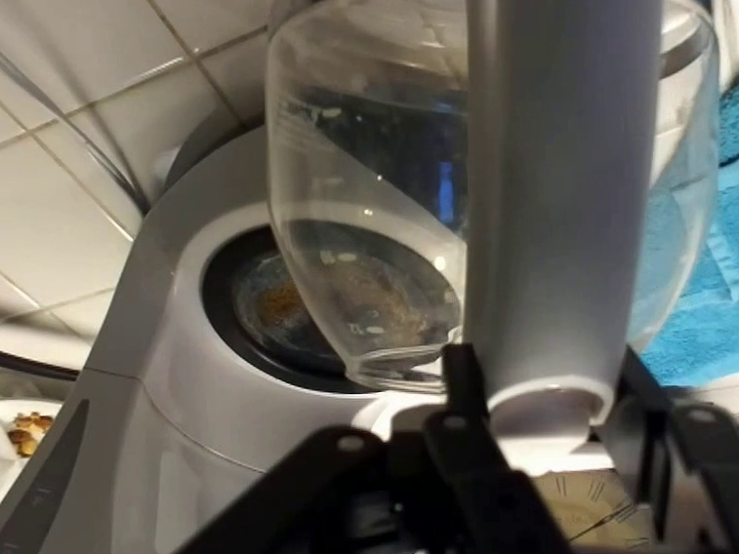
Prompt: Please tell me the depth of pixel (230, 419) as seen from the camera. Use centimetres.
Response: 39.6 centimetres

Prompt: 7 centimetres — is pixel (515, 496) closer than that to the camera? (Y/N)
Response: N

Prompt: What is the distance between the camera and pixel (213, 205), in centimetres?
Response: 34.0 centimetres

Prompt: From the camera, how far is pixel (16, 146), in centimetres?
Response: 40.4 centimetres

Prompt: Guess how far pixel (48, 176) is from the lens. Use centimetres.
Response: 41.7 centimetres

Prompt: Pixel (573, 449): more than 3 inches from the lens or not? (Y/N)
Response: Y

